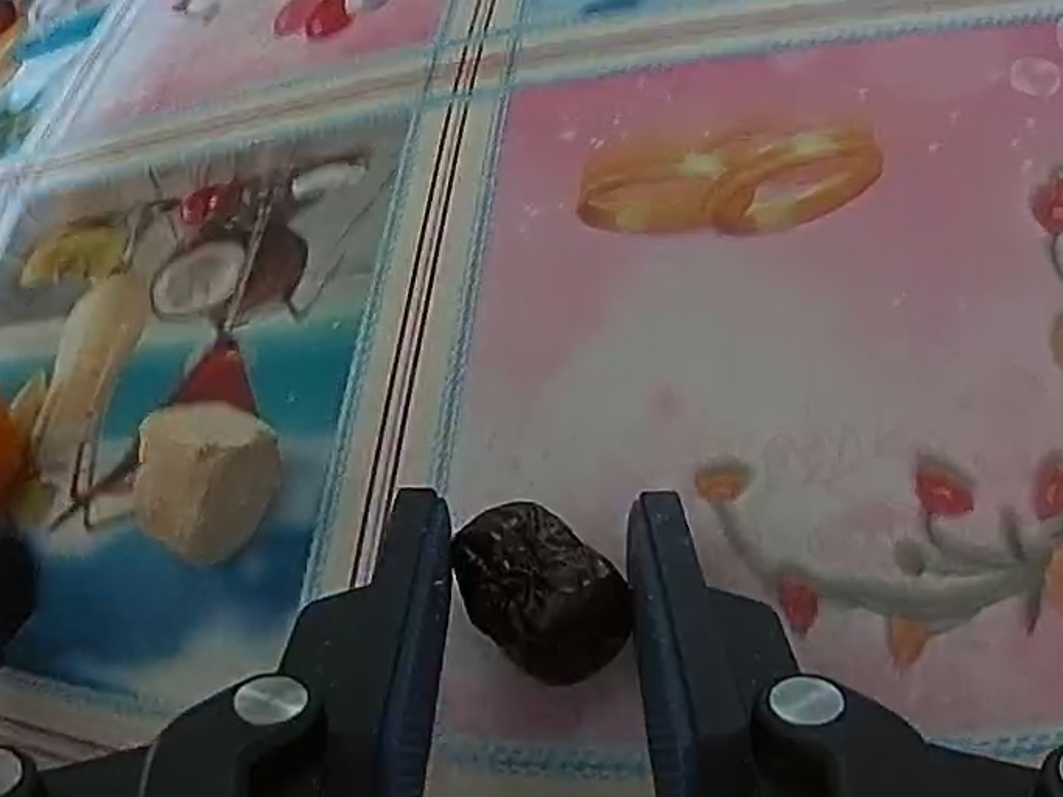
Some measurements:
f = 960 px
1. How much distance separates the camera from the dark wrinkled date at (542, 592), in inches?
4.5 inches
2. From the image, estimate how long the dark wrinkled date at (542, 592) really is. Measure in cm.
2.6 centimetres
